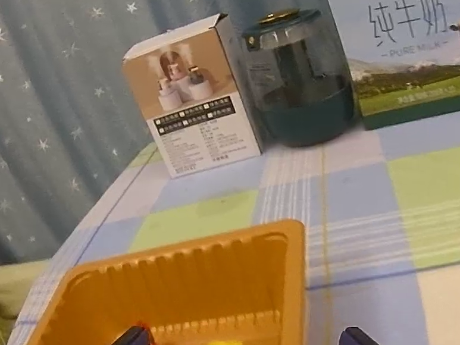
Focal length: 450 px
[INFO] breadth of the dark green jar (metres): 0.125
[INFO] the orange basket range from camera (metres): 0.347
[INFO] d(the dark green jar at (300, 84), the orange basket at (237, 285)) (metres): 0.293
